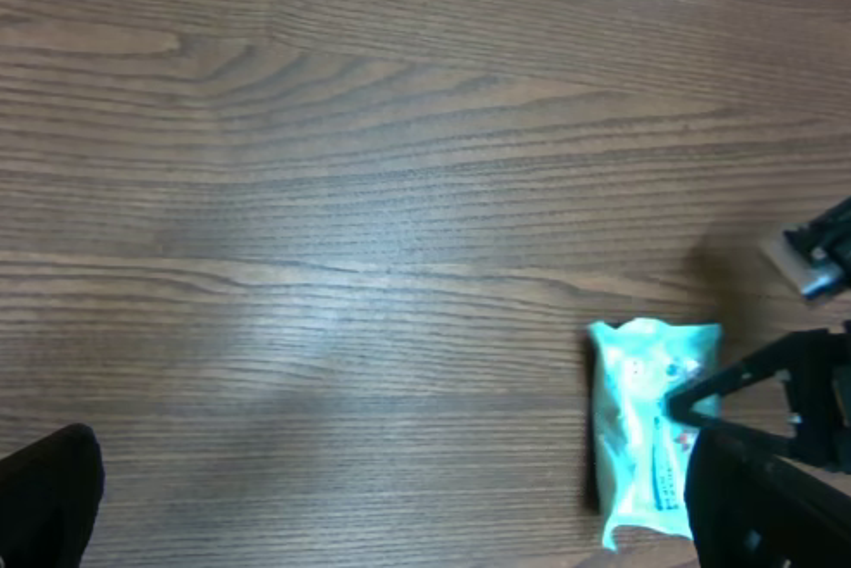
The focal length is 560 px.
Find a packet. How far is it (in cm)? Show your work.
Location: (653, 353)
Opposite edges: (655, 319), (659, 530)
Apparent size = √((659 − 655)² + (530 − 319)²) = 211 px
True size ≈ 12.2 cm
Distance from the camera = focal length × true size / apparent size = 560 × 12.2 / 211 = 32.4 cm
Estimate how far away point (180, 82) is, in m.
0.30
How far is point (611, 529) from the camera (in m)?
0.32
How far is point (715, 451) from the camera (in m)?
0.08
